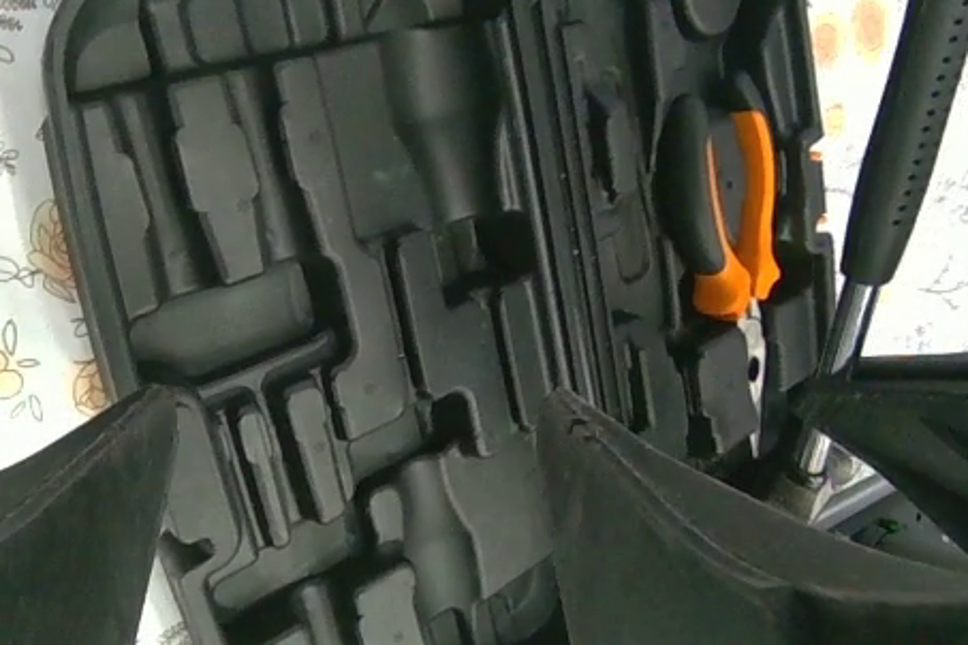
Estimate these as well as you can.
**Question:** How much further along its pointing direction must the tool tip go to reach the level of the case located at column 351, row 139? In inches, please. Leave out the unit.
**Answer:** 4.2

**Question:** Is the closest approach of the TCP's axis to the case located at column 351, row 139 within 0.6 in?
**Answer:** no

